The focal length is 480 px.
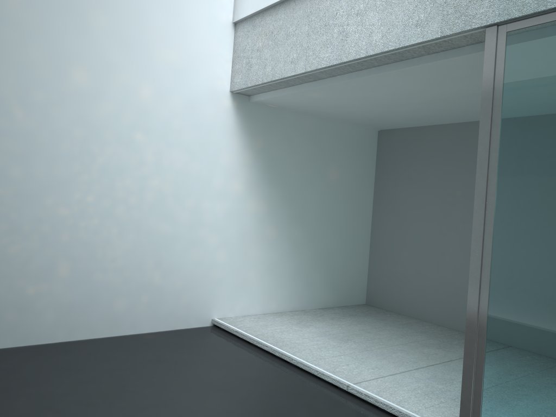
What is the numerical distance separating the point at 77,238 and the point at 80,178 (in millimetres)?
450

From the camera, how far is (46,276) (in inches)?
136

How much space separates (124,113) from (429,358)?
3.01 m

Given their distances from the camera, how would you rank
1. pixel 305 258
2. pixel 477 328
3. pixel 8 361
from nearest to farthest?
pixel 477 328 < pixel 8 361 < pixel 305 258

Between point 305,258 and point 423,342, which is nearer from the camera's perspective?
point 423,342

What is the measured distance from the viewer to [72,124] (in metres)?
3.54

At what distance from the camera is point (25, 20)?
3.34 metres

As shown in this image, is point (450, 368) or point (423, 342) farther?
point (423, 342)

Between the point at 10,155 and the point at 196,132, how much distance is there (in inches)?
56.6

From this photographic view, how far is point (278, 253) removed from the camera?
473cm

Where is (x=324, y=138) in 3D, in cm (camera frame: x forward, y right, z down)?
(505, 49, -56)

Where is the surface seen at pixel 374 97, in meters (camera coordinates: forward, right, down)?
(3.94, 0.79, -0.77)

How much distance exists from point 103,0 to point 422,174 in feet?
11.1

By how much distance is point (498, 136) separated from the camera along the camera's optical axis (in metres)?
2.33

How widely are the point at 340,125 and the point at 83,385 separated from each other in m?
3.51

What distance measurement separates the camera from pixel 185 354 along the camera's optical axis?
11.4 feet

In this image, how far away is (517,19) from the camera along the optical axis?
2292 mm

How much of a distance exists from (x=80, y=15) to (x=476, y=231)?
3.09 meters

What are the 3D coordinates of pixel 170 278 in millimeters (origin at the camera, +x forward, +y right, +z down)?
(4048, -902, 727)

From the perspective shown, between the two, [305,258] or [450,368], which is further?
[305,258]

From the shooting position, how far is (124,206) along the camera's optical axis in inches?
149

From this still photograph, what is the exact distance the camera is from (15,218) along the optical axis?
10.9ft

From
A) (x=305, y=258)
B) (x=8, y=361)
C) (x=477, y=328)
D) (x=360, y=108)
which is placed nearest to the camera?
(x=477, y=328)
